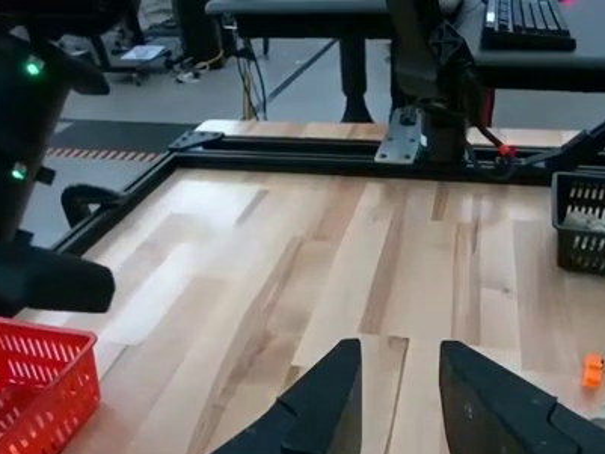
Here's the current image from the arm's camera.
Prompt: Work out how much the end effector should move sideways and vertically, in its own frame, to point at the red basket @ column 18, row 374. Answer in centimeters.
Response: 26.9 cm left; 14.1 cm down

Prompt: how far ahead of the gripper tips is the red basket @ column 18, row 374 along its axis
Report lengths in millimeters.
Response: 223 mm

